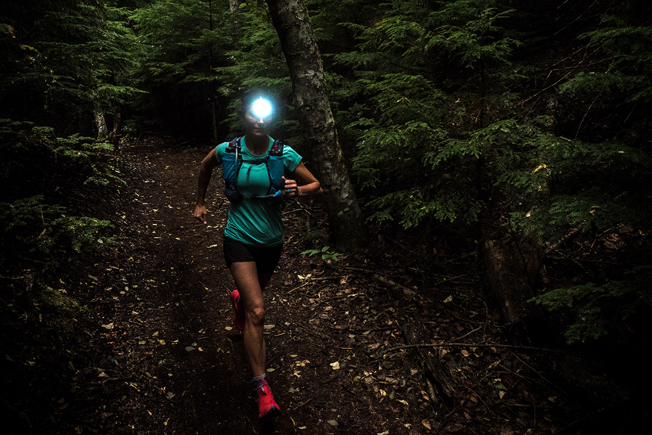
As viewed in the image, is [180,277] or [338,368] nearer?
[338,368]

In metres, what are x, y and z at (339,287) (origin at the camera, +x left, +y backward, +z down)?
(-0.23, -5.35, 1.16)

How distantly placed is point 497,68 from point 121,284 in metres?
6.42

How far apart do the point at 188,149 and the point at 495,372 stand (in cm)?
1347

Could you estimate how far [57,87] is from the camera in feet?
16.5

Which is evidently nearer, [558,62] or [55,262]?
[55,262]

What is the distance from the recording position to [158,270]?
558 centimetres

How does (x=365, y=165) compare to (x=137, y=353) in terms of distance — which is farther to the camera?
(x=365, y=165)

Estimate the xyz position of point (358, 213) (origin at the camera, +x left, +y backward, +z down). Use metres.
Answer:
(-0.60, -5.96, -0.07)

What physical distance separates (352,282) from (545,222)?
10.3 feet

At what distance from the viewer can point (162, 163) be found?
11656 mm

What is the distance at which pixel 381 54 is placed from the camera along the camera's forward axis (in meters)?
5.62

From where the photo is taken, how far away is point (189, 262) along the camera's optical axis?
6.01 metres

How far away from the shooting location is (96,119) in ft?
41.0

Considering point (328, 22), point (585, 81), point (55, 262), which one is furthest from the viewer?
point (328, 22)

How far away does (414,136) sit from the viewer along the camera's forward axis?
462 cm

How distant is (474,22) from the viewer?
162 inches

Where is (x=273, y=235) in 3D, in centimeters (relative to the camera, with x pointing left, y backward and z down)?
(55, -339, 18)

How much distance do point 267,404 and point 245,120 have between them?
2.72 metres

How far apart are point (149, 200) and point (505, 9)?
8.45 m

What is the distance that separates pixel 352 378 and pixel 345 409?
1.33ft

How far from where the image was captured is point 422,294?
4.88 metres

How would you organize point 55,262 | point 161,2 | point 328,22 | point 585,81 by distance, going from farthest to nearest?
point 161,2, point 328,22, point 55,262, point 585,81
